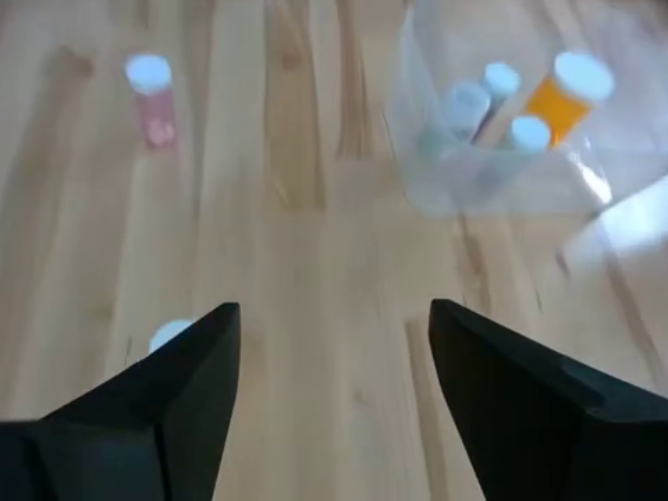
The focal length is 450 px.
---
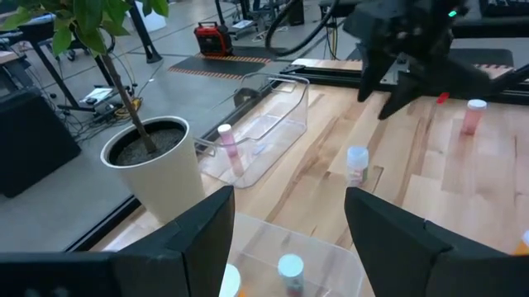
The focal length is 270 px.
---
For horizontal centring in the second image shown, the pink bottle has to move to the left.
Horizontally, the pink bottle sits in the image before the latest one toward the left.
